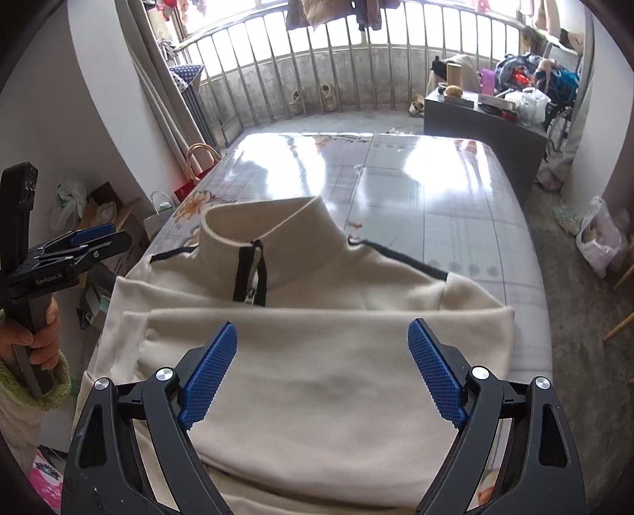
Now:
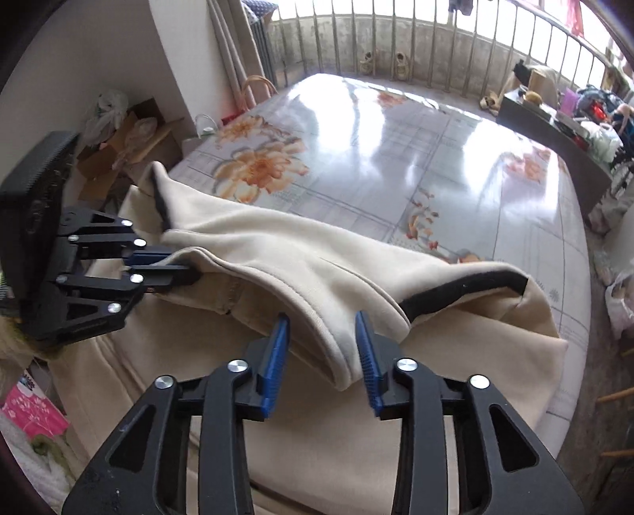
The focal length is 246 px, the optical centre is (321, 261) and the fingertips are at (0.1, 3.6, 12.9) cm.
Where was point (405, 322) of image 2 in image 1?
[347, 330]
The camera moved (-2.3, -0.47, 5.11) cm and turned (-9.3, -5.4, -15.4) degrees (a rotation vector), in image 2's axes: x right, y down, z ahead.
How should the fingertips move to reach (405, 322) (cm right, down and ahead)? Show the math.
Match in image 1: (347, 330)
Lens distortion: too large to triangulate
Estimated depth: about 13.5 cm
Right of the camera: about 4.9 cm
Down from the camera: about 3.5 cm
Offset = (right, down, depth) - fingertips = (4.9, 3.5, 13.5) - (0.1, 3.6, 12.9) = (4.8, -0.1, 0.6) cm
Would the fingertips close on that exact spot? maybe
